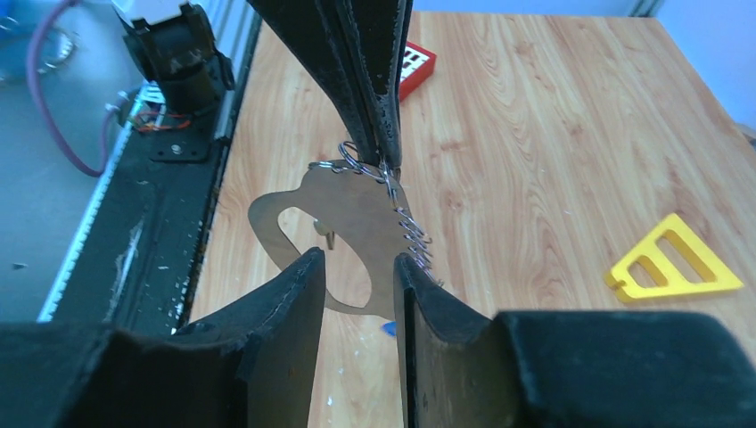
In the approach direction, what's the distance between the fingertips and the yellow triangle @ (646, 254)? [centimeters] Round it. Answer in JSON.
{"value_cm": 14}
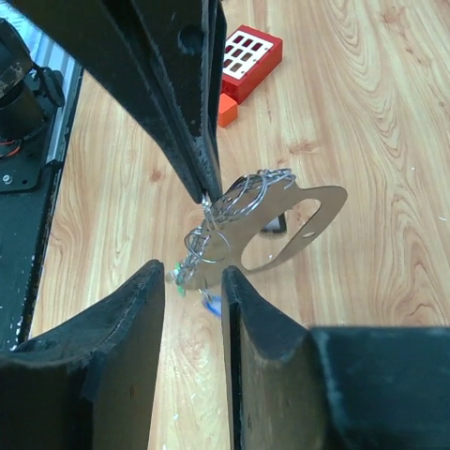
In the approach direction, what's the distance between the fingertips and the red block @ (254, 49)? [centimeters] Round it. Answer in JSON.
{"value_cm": 41}
